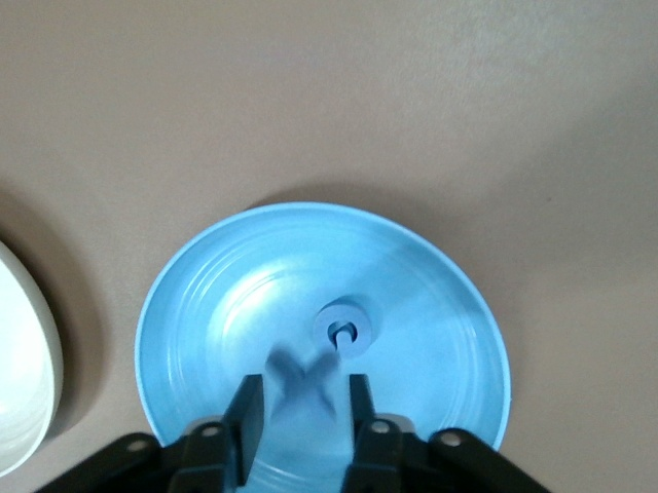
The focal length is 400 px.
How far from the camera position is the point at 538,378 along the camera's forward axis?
215 mm

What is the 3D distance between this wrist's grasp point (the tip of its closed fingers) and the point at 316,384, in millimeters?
62

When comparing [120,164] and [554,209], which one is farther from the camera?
[120,164]

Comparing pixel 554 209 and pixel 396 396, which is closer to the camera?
pixel 554 209

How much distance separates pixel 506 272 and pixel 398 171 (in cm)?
7.7

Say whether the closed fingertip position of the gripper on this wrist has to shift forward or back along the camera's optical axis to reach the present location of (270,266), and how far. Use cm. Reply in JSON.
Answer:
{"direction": "forward", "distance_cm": 4.6}

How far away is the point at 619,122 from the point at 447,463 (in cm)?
17.4

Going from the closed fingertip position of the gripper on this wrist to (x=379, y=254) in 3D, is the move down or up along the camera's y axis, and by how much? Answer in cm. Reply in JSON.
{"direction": "up", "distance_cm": 5.7}

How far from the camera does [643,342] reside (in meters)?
0.203

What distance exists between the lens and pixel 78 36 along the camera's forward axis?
209 mm

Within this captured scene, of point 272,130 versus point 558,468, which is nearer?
point 272,130

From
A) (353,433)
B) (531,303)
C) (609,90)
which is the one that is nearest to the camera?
(353,433)

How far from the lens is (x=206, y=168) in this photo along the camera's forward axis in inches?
8.46

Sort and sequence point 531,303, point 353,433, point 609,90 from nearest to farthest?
point 353,433, point 609,90, point 531,303

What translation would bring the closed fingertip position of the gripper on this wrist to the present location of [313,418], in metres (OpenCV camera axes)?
(0.000, 0.039, 0.065)

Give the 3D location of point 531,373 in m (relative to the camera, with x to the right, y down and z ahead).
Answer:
(0.109, 0.068, 0.215)

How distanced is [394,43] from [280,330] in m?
0.158

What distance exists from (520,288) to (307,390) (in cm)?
12.8

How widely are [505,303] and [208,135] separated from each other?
18.0 cm

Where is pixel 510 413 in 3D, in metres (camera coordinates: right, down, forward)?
(0.101, 0.093, 0.222)

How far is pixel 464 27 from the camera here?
0.182 m

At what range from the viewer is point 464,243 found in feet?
0.670

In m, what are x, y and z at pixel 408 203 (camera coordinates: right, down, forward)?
(0.040, -0.023, 0.204)

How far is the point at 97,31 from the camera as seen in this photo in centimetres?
20.7

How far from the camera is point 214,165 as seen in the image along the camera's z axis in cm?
21.4

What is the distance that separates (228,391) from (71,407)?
4.78 inches

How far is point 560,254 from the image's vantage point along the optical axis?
0.652 ft
